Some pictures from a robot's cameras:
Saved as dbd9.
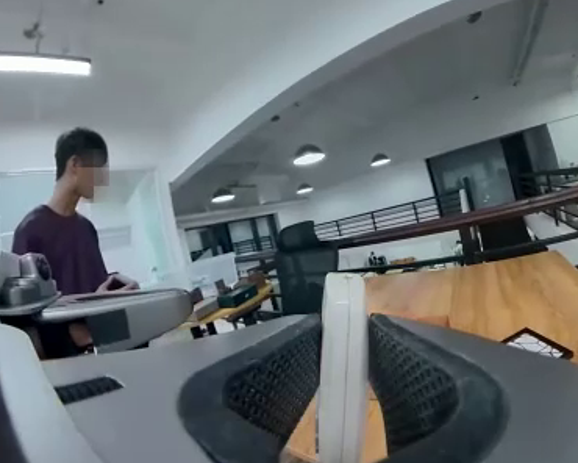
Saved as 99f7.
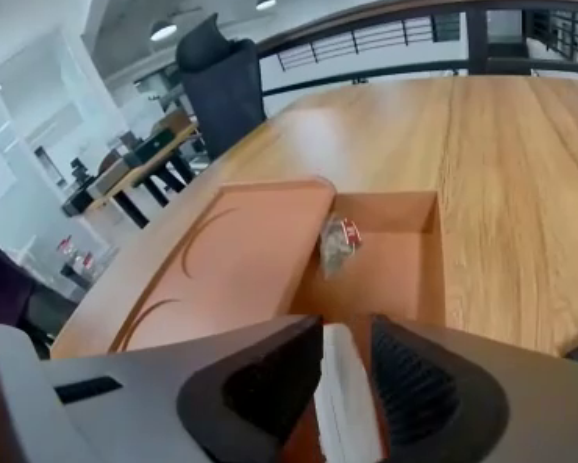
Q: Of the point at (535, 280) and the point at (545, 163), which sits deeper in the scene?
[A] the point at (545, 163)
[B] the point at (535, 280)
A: [A] the point at (545, 163)
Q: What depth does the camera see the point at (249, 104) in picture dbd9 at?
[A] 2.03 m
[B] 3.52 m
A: [A] 2.03 m
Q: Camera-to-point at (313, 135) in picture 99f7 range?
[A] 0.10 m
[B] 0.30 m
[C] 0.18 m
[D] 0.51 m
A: [D] 0.51 m
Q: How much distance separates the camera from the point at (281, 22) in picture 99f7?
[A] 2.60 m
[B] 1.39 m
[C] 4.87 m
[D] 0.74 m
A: [C] 4.87 m
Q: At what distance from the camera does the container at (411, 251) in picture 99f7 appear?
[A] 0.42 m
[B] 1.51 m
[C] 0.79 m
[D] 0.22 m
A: [D] 0.22 m
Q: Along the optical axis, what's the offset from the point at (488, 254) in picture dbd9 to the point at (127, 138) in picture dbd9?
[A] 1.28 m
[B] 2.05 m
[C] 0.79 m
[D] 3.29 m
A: [B] 2.05 m
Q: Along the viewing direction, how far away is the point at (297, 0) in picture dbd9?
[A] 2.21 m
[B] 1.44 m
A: [B] 1.44 m
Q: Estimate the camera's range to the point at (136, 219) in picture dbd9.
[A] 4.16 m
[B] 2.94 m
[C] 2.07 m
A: [A] 4.16 m
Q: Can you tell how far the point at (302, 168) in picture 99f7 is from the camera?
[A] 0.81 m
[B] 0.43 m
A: [B] 0.43 m
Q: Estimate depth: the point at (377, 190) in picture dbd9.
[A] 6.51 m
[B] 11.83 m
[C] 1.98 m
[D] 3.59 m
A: [A] 6.51 m
